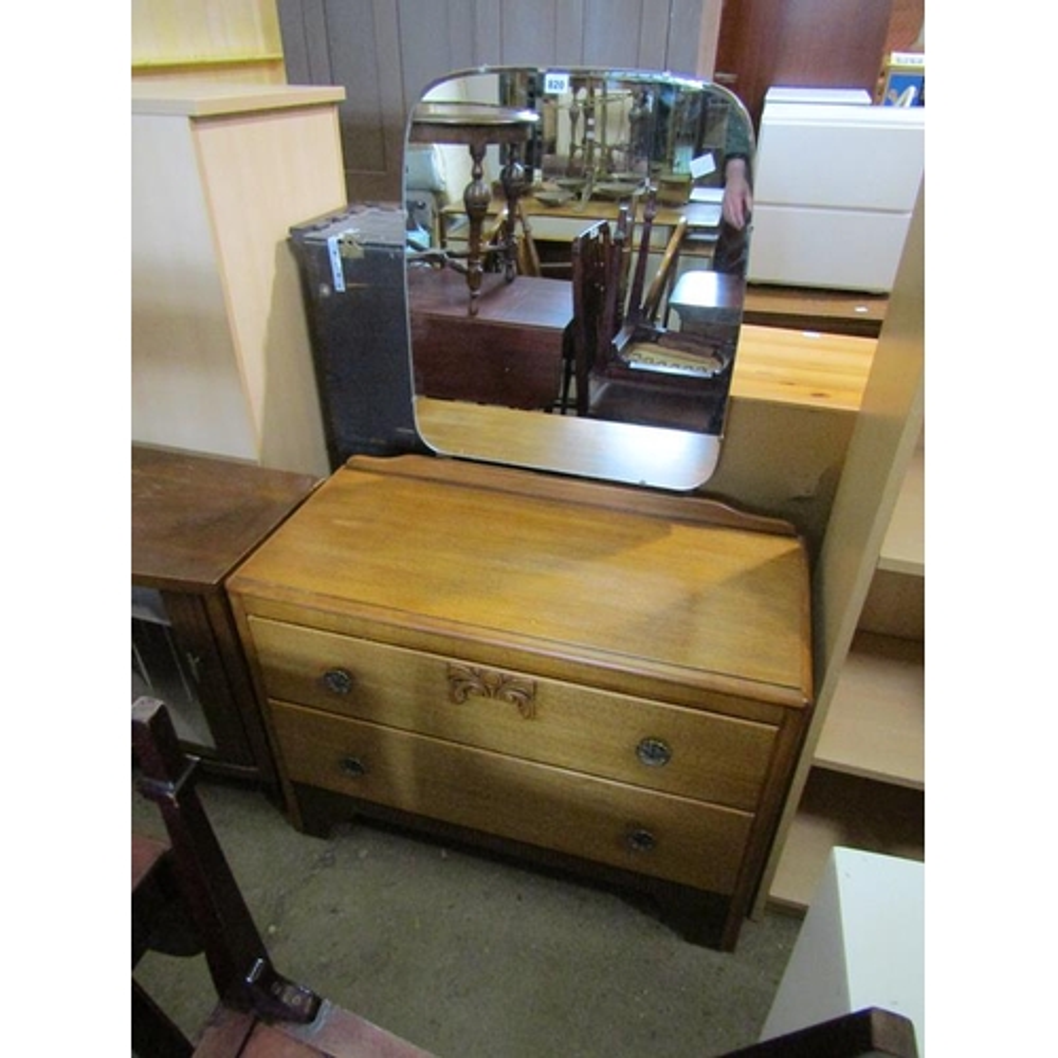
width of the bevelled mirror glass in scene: 2 feet
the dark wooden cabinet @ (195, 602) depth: 4 feet
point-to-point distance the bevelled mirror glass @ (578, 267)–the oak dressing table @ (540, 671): 2 feet
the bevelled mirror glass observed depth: 5 feet
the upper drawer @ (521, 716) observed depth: 4 feet
